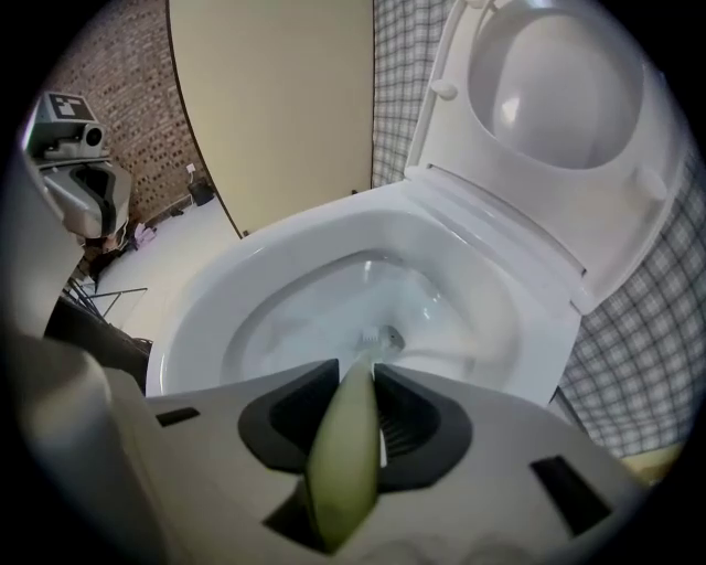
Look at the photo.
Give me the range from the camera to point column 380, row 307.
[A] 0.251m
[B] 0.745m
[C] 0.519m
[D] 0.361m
D
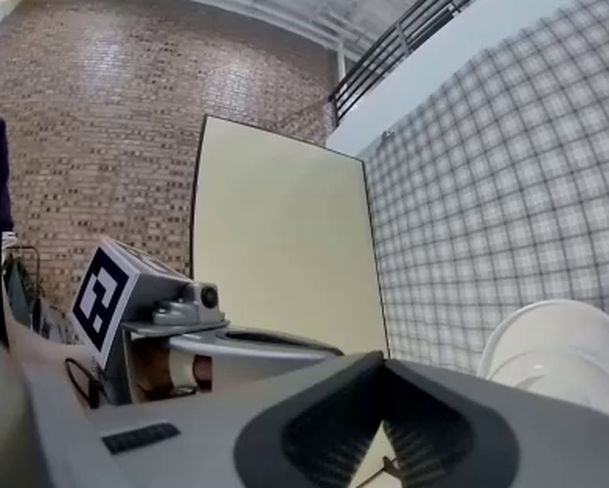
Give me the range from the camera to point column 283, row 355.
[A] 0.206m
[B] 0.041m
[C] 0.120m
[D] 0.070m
C
